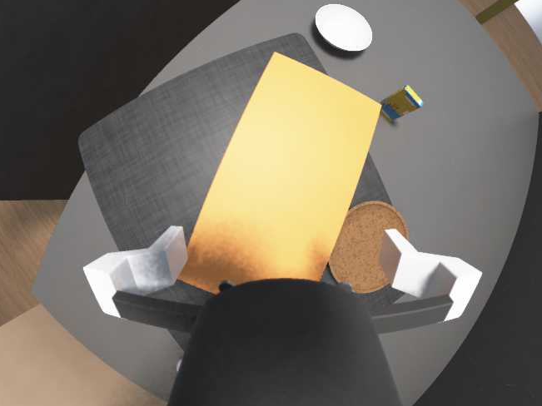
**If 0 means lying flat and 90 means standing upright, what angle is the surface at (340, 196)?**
Roughly 0 degrees.

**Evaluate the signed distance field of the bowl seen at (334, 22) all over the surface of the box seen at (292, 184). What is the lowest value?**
Roughly 104 mm.

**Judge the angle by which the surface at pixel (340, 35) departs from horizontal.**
Roughly 0 degrees.

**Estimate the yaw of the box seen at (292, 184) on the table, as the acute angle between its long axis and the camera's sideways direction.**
Roughly 68 degrees.

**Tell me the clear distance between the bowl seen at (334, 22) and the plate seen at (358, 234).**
Roughly 229 mm.

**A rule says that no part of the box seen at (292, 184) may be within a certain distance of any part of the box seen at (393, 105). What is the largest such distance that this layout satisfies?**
Roughly 63 mm.

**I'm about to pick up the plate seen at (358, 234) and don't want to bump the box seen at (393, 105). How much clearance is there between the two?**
Roughly 129 mm.

